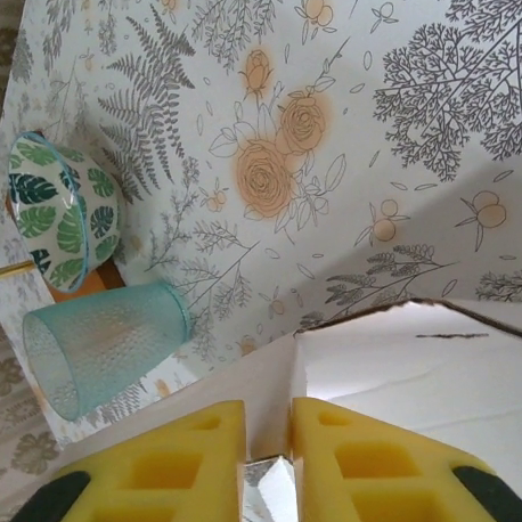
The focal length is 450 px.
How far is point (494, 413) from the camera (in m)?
0.189
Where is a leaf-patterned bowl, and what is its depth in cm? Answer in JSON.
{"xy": [66, 212], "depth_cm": 38.7}
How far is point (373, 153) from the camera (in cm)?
20.3
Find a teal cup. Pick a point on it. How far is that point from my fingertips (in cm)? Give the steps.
Where the fingertips would meet: at (268, 421), depth ≈ 9.3 cm
Teal cup: at (106, 343), depth ≈ 28.2 cm
Ahead = object depth - fingertip depth = 28.2 - 9.3 = 18.9 cm
Right of the fingertips ≈ -10.1 cm
Down from the fingertips ≈ 2.3 cm
Straight-line distance = √(ahead² + right² + down²) = √(18.9² + (-10.1)² + 2.3²) = 21.6 cm
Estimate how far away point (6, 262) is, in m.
0.605
